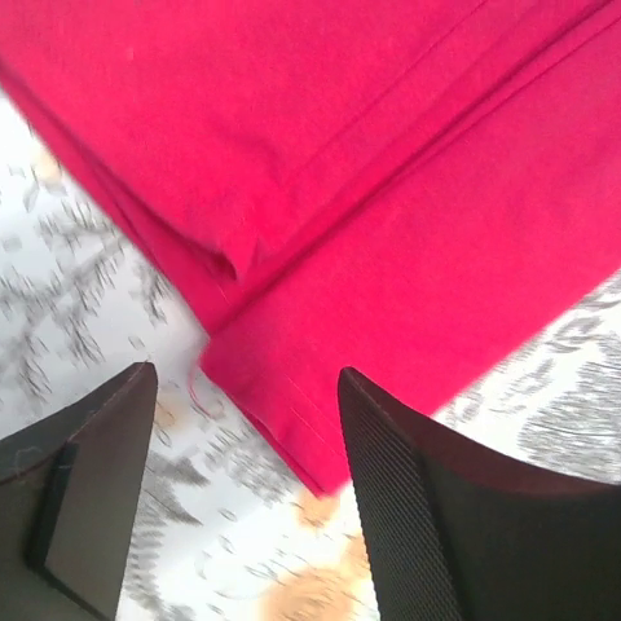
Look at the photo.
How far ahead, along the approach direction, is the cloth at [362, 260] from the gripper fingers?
56 mm

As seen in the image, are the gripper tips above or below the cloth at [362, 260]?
below

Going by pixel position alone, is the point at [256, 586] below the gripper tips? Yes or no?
yes

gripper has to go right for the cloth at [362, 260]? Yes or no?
yes

